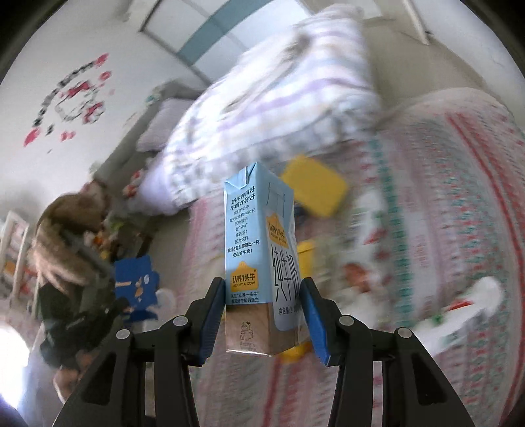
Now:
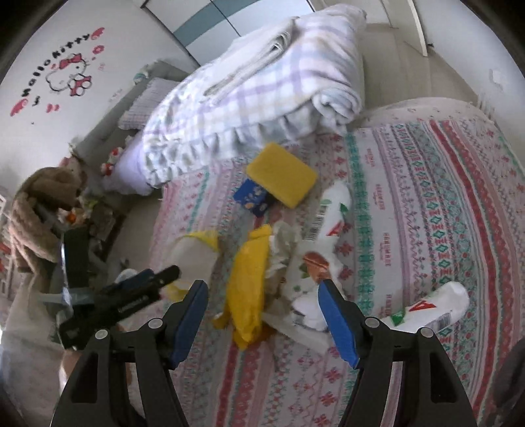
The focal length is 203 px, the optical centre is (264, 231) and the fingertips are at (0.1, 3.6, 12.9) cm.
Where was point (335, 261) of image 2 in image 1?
[374, 268]
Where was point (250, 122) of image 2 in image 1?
[273, 136]
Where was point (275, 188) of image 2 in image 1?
[309, 200]
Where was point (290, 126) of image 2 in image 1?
[314, 137]
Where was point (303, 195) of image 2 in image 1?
[337, 205]
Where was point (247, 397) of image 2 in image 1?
[291, 409]
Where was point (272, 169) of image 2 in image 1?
[303, 180]
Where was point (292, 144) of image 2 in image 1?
[317, 154]
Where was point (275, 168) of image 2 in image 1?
[306, 179]
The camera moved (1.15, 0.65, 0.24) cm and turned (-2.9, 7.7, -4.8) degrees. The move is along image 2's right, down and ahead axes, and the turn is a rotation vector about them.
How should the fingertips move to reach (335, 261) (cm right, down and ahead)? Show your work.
Match in image 1: (374, 268)
Lens distortion: too large to triangulate
Depth by eye: about 18.6 cm
Right of the camera: about 6.9 cm
Down from the camera: about 2.9 cm
From the fingertips = (right, down, depth) - fingertips = (6.9, 2.9, 18.6) - (0.1, 3.6, 12.9) = (6.8, -0.7, 5.7) cm
Between the fingers? no
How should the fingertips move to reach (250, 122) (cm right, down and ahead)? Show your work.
Match in image 1: (273, 136)
Lens distortion: too large to triangulate
Depth by eye: about 29.4 cm
Right of the camera: about -2.1 cm
Down from the camera: about -17.6 cm
From the fingertips = (right, down, depth) - fingertips = (-2.1, -17.6, 29.4) - (0.1, 3.6, 12.9) = (-2.2, -21.2, 16.5) cm
Between the fingers? no
